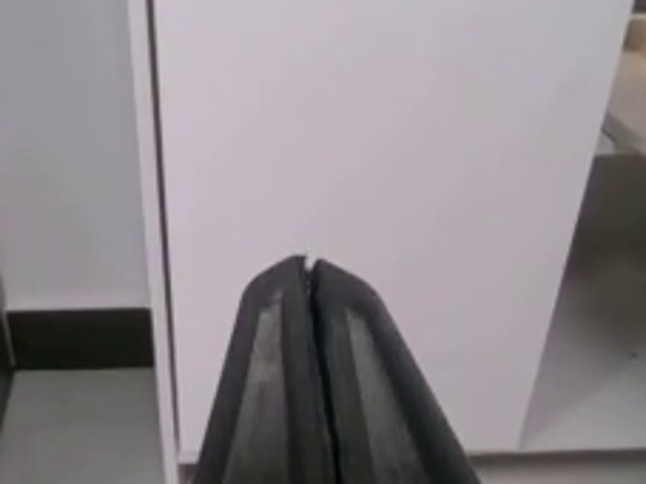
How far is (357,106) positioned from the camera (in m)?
0.511

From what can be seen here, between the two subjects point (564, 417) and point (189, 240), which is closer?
point (189, 240)

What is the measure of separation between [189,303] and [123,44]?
10.52 inches

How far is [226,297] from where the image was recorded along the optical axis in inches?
22.40

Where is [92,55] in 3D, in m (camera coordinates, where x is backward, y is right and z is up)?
(-0.750, -0.184, 0.147)

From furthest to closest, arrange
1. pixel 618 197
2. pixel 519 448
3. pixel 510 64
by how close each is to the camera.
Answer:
pixel 618 197
pixel 519 448
pixel 510 64

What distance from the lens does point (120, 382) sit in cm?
89.9

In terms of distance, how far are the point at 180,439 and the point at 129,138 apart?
0.280 meters

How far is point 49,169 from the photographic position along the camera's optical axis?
802 mm

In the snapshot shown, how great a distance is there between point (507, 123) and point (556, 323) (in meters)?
0.299

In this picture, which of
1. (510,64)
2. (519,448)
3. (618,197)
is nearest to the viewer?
(510,64)

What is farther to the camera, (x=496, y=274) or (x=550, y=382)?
(x=550, y=382)

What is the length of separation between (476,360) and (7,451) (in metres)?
0.439

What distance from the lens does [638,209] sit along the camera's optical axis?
2.868ft

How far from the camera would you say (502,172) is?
540 millimetres

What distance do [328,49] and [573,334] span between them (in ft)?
1.245

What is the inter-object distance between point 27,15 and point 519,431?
0.479 m

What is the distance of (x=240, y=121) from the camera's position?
0.509 meters

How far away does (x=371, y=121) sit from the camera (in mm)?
516

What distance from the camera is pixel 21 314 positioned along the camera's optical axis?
0.873 m

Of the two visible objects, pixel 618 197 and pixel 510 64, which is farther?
pixel 618 197

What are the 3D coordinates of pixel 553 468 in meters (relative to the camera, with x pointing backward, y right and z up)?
(-0.779, 0.185, -0.185)

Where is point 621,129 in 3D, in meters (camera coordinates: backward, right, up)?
(-0.617, 0.182, 0.068)
